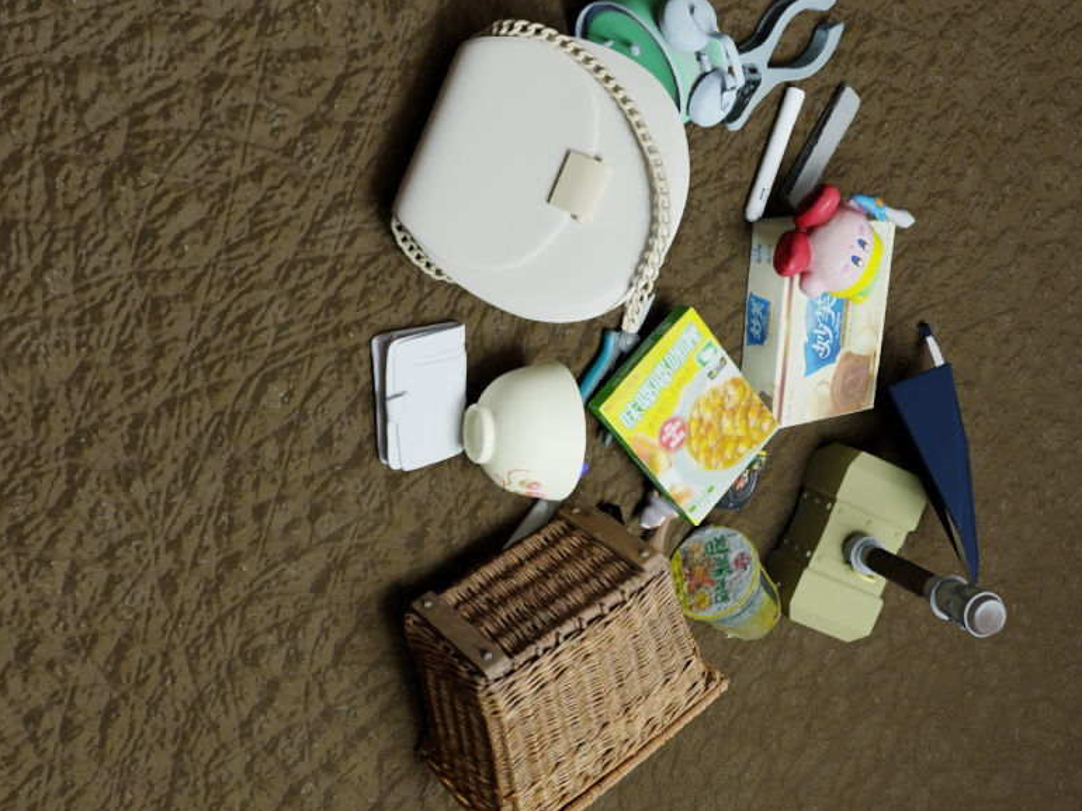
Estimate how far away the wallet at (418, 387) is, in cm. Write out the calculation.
Opposite edges: (416, 327), (425, 467)
Actual span ≈ 11.5 cm
Span in pixels = √((425 − 416)² + (467 − 327)²) = 140 px
Focal length ≈ 1290 px
Depth = focal length × actual span ÷ span in pixels = 1290 × 11.5 ÷ 140 = 106.0 cm
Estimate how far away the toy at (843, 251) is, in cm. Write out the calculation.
Opposite edges: (869, 195), (807, 296)
Actual span ≈ 11.2 cm
Span in pixels = √((869 − 807)² + (296 − 195)²) = 119 px
Depth = focal length × actual span ÷ span in pixels = 1290 × 11.2 ÷ 119 = 121.4 cm
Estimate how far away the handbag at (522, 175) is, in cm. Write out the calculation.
Opposite edges: (603, 45), (498, 309)
Actual span ≈ 22.0 cm
Span in pixels = √((603 − 498)² + (309 − 45)²) = 284 px
Depth = focal length × actual span ÷ span in pixels = 1290 × 22.0 ÷ 284 = 99.9 cm
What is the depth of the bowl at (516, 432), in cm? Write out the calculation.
Opposite edges: (539, 364), (539, 499)
Actual span ≈ 11.3 cm
Span in pixels = 499 − 364 = 135 px
Depth = focal length × actual span ÷ span in pixels = 1290 × 11.3 ÷ 135 = 108.0 cm
